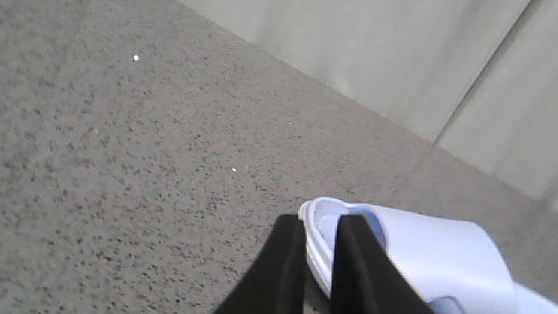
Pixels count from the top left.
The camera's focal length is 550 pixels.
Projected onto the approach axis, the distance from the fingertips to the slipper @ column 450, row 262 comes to 6.7 in.
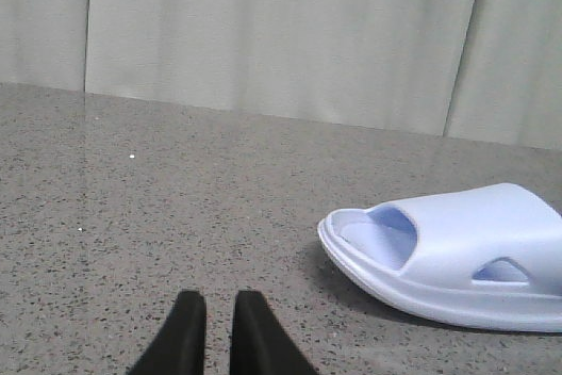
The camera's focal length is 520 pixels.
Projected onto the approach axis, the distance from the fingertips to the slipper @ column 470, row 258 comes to 5.6 in.
